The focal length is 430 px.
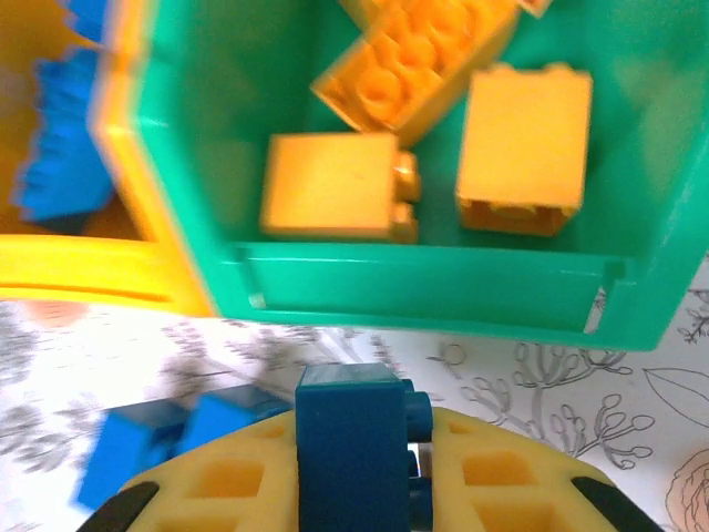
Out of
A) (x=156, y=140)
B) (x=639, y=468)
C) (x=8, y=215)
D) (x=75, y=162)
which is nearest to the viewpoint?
(x=156, y=140)

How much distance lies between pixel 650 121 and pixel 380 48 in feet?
0.284

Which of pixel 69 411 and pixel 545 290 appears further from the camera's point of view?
pixel 69 411

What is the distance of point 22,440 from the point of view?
0.601ft

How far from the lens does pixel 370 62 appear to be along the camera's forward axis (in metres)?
0.144

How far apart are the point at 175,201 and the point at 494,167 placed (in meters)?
0.084

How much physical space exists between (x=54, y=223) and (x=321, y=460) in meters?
0.148

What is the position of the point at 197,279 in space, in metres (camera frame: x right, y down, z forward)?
(-0.047, 0.004, 0.126)

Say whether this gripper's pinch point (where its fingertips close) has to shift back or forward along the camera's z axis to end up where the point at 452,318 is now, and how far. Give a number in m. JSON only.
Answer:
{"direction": "forward", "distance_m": 0.021}

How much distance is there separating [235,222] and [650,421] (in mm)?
135

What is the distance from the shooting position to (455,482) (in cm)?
6.2

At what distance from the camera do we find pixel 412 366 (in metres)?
0.148

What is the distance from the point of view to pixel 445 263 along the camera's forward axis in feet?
0.349

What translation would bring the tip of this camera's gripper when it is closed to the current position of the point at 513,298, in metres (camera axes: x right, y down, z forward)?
(0.037, -0.027, 0.014)

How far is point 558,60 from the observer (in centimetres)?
14.9

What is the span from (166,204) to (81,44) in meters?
0.156

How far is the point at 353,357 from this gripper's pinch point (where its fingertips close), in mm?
61

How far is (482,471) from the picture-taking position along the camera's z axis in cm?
7.1

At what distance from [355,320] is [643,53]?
0.305ft

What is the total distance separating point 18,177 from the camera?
18.0cm

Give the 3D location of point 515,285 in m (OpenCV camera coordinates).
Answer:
(0.038, 0.005, 0.105)

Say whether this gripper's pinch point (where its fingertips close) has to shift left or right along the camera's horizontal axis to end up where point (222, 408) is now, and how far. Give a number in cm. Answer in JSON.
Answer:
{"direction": "left", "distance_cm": 4.2}

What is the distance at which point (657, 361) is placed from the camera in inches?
5.11

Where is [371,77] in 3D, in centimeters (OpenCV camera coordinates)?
(0.5, -6.3, 14.4)

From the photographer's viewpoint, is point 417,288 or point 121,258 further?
point 121,258

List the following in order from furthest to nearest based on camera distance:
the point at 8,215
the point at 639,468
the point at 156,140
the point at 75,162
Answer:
the point at 8,215
the point at 75,162
the point at 639,468
the point at 156,140

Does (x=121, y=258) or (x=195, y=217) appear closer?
(x=195, y=217)
